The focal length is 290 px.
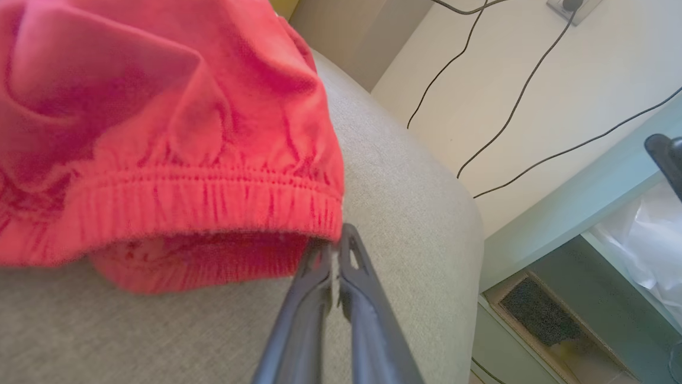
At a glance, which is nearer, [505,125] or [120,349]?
[120,349]

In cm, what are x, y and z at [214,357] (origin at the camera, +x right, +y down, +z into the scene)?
(-5.0, 6.6, 11.3)

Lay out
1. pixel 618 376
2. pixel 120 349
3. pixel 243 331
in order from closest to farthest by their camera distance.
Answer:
pixel 120 349 < pixel 243 331 < pixel 618 376

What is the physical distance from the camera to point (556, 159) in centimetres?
67.9

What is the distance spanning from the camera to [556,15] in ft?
1.950

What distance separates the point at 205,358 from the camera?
11.1cm

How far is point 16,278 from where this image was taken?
8.9 cm

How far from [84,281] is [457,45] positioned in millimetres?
779

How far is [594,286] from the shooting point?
2.182 ft

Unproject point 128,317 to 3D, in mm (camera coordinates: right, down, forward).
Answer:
(-79, 47, 103)

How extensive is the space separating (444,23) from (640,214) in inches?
21.57

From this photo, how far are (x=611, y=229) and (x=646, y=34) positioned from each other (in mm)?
398

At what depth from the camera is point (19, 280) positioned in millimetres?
90

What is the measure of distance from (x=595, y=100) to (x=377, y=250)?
0.702m

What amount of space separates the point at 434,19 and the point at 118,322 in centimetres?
79.3

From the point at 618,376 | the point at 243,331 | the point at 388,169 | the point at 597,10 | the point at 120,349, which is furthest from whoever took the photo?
the point at 618,376

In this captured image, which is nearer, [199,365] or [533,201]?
[199,365]

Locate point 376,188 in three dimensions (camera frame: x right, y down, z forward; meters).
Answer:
(0.034, -0.003, 0.283)

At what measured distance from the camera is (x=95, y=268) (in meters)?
0.106

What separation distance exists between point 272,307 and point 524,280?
694 mm

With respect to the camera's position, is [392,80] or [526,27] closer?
[526,27]

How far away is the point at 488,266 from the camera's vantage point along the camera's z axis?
69.0 centimetres

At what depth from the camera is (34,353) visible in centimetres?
8.1
